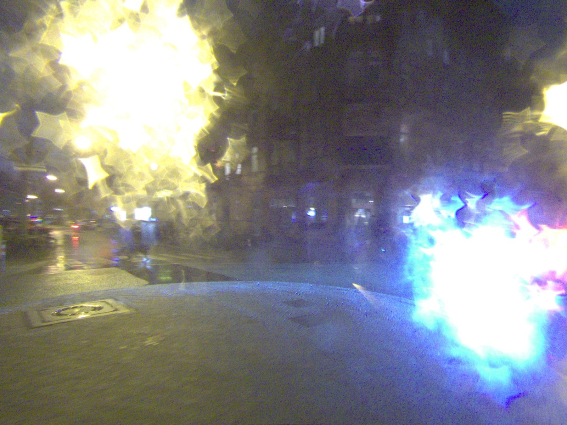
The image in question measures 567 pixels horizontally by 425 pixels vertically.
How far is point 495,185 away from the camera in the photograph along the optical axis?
28832mm

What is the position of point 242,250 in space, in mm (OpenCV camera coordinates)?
(-1961, 1783, 16927)

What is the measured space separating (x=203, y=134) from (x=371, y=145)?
31.0 ft

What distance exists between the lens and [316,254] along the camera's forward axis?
1518 centimetres

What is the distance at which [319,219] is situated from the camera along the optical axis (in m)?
24.7

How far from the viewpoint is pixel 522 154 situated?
3440cm

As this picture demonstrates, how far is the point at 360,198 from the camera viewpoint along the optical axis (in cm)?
2082

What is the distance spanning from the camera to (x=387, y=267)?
11034 millimetres

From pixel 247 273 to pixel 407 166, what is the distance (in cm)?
1529

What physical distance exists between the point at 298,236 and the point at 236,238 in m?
3.70

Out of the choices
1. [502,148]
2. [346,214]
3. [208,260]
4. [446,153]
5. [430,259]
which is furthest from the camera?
[502,148]

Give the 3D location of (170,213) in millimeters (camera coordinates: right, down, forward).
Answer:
(-13857, 113, 43077)

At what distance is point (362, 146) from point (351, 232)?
15.7 ft

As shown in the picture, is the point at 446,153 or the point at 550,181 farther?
the point at 550,181

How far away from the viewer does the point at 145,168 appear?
5236 cm

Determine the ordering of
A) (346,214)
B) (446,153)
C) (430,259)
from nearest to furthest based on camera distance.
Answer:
(430,259), (346,214), (446,153)

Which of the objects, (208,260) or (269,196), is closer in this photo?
(208,260)

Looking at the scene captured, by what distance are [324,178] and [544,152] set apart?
3169cm

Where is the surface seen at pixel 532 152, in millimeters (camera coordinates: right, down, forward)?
(24479, -5642, 34056)

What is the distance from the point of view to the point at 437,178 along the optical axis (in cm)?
2418

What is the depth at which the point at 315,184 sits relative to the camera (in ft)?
72.8

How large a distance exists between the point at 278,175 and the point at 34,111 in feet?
48.7

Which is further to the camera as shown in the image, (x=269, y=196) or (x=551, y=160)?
(x=551, y=160)
